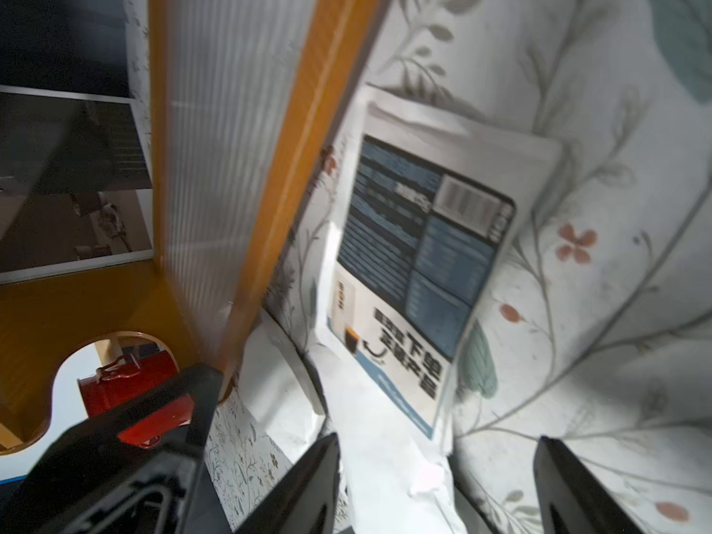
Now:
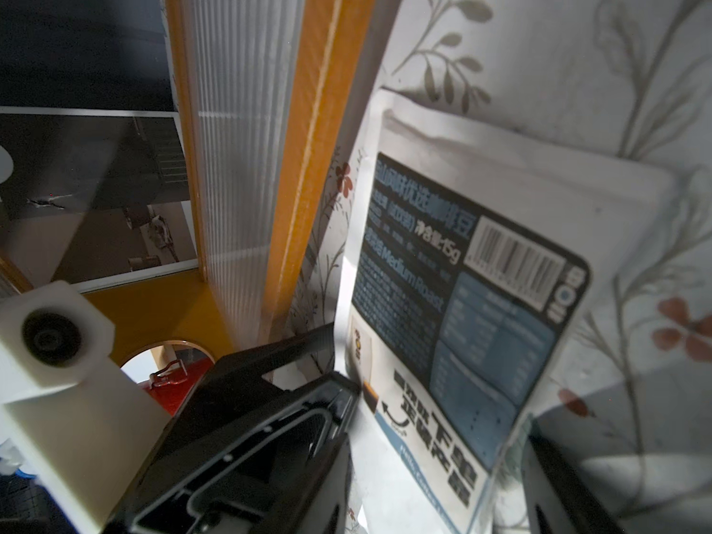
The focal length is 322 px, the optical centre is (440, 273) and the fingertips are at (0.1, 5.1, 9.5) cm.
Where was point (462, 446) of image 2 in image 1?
[430, 350]
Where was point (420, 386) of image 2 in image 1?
[397, 314]
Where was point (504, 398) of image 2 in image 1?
[461, 302]
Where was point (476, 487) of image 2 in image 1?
[441, 378]
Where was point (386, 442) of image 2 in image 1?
[365, 378]
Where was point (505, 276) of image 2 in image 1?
[462, 215]
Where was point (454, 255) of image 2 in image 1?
[426, 205]
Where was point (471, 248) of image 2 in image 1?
[438, 198]
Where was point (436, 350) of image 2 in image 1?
[411, 278]
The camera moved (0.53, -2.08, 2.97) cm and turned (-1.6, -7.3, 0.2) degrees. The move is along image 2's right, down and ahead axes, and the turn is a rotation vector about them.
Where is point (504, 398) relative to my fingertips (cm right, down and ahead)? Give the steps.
Same point in image 1: (461, 302)
Lens distortion: small
With the camera's turn undone = (461, 302) rotated by (1.6, 7.3, -0.2) degrees = (503, 293)
Shift in y = 293 − 398 = -105 px
Pixels from centre = 293 − 273 = 20 px
Depth = (focal length × move down − pixels from centre × move ahead) / shift = (322 × (-2.08) − 20 × 2.97) / (-105) = (-669.76 − 59.4) / (-105) = -729.16 / (-105) = 6.9 cm
Right of the camera ≈ 1.4 cm
Down from the camera ≈ 2.5 cm
Offset = (right, down, depth) − fingertips = (1.4, 2.5, 6.9) − (0.1, 5.1, 9.5) = (1.3, -2.6, -2.6) cm
Would closing now pinch that exact spot? no
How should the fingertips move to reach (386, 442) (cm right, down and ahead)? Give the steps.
Same point in image 1: (365, 378)
Lens distortion: small
With the camera's turn undone = (365, 378) rotated by (1.6, 7.3, -0.2) degrees = (408, 366)
Shift in y = 366 − 442 = -76 px
Pixels from centre = 366 − 273 = 93 px
Depth = (focal length × move down − pixels from centre × move ahead) / shift = (322 × (-2.08) − 93 × 2.97) / (-76) = (-669.76 − 276.21) / (-76) = -945.97 / (-76) = 12.4 cm
Right of the camera ≈ -2.1 cm
Down from the camera ≈ 6.1 cm
Offset = (right, down, depth) − fingertips = (-2.1, 6.1, 12.4) − (0.1, 5.1, 9.5) = (-2.2, 1.0, 2.9) cm
Would closing now pinch that exact spot? no
